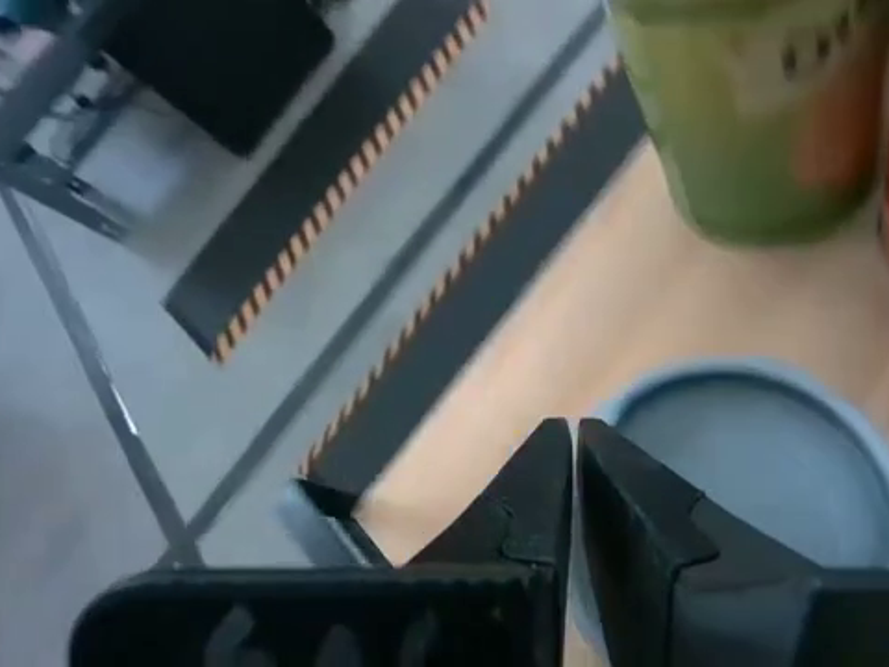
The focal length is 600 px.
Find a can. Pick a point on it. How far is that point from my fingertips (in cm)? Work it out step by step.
Where the fingertips would meet: at (574, 444), depth ≈ 11.0 cm
Can: at (754, 73), depth ≈ 12.4 cm
Ahead = object depth - fingertip depth = 12.4 - 11.0 = 1.4 cm
Right of the fingertips ≈ 3.9 cm
Down from the fingertips ≈ -7.4 cm
Straight-line distance = sqrt(ahead^2 + right^2 + down^2) = sqrt(1.4^2 + 3.9^2 + (-7.4)^2) = 8.5 cm
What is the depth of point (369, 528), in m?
0.20
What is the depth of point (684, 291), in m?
0.19
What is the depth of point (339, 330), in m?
1.66
